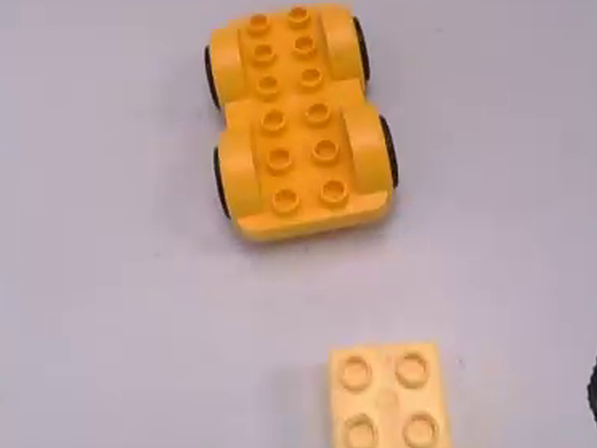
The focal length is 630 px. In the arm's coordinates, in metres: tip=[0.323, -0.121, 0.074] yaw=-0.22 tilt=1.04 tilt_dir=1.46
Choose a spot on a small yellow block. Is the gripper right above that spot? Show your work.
Small yellow block: pixel (395, 435)
Where the gripper would land: (357, 443)
Offset right in the image ≈ 0.011 m
Offset up in the image ≈ 0.002 m
Image right, in the arm's axes = (cos(yaw), sin(yaw)) = (cos(-0.22), sin(-0.22)) = (0.976, -0.218)
Image up, in the arm's axes = (-sin(yaw), cos(yaw)) = (0.218, 0.976)
Move = offset right × image right + offset up × image up = 0.011 × (0.976, -0.218) + 0.002 × (0.218, 0.976) = (0.011, 0.000) m
Target = tip + move = (0.323, -0.121) + (0.011, 0.000) = (0.334, -0.121) m
Distance to move = √(0.011² + 0.000²) = 0.011 m
Lined up (within 0.02 m)? 0.011 < 0.02, so yes
